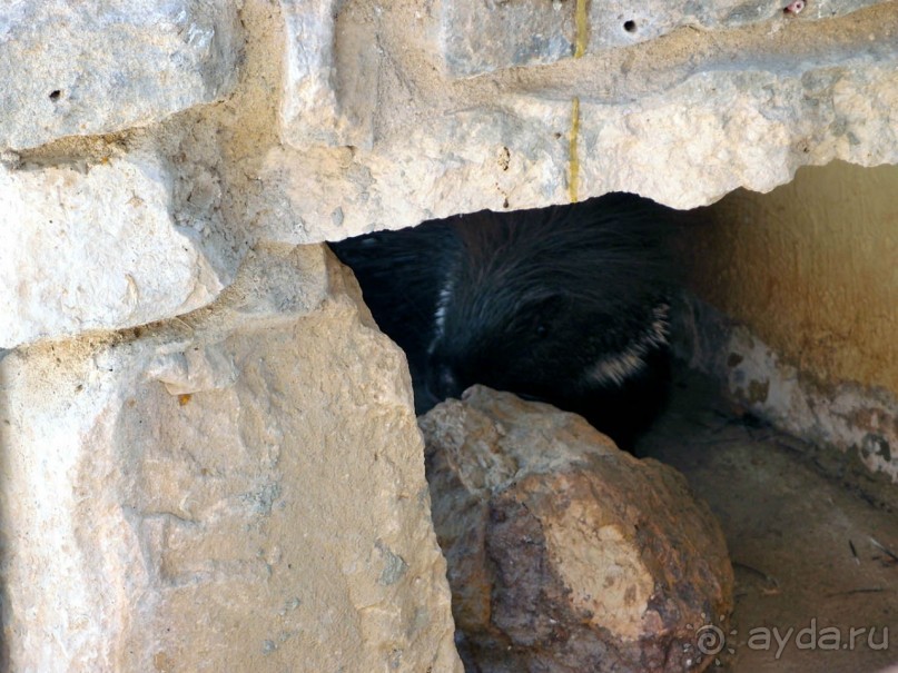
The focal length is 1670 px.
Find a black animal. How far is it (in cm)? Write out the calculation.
Position in the image: (532, 304)
Endpoints: (342, 260), (665, 324)
Span in the image = √((665 − 342)² + (324 − 260)²) = 329 px
Real span ≈ 42.0 cm
Depth = focal length × real span / span in the image = 1670 × 42.0 / 329 = 213.2 cm
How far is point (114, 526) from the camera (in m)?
1.276
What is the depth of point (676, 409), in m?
2.163
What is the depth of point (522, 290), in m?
2.092
